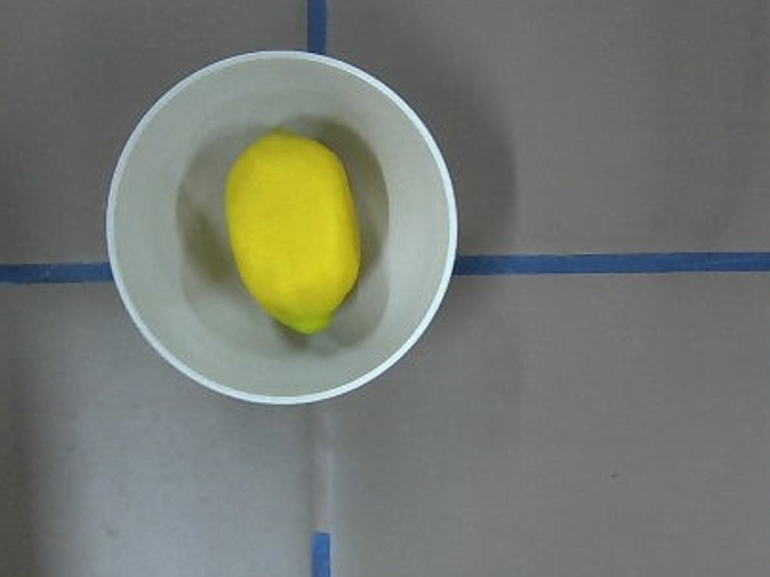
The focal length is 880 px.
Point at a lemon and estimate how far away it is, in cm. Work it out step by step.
Position in the image: (291, 211)
Edges: (274, 132), (312, 333)
Size in the image = √((312 - 274)² + (333 - 132)²) = 205 px
True size ≈ 9.4 cm
Depth = focal length · true size / size in the image = 880 · 9.4 / 205 = 40.4 cm
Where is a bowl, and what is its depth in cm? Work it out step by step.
Position in the image: (181, 291)
Edges: (281, 52), (281, 403)
Size in the image = 403 - 52 = 351 px
True size ≈ 15.1 cm
Depth = focal length · true size / size in the image = 880 · 15.1 / 351 = 37.9 cm
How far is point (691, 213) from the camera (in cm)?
45.0
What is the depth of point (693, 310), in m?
0.454
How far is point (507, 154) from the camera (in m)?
0.448
